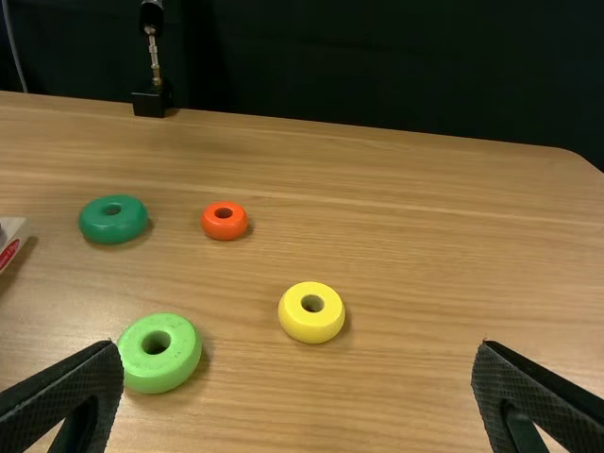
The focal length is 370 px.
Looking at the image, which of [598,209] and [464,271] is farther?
[598,209]

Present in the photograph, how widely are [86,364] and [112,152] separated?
440mm

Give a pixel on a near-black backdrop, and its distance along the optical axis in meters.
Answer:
(377, 67), 0.636 meters

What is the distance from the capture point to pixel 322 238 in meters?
0.362

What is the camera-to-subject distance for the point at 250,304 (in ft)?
0.944

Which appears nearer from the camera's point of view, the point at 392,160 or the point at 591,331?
the point at 591,331

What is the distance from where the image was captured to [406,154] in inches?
20.89

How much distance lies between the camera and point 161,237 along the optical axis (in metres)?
0.341

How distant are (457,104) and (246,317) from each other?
581 millimetres

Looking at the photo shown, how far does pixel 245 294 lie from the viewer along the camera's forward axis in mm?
295

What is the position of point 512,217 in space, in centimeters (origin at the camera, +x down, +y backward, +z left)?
(-1.3, -42.3, -25.2)

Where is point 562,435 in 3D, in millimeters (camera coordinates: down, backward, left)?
(36, -63, -47)

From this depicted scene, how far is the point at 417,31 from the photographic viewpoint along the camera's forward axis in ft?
1.968

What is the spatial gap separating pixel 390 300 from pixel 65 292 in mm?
257

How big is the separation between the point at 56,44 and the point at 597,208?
2.899 feet

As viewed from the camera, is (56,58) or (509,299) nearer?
(509,299)

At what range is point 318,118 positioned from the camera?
69.1cm

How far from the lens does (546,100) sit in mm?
639
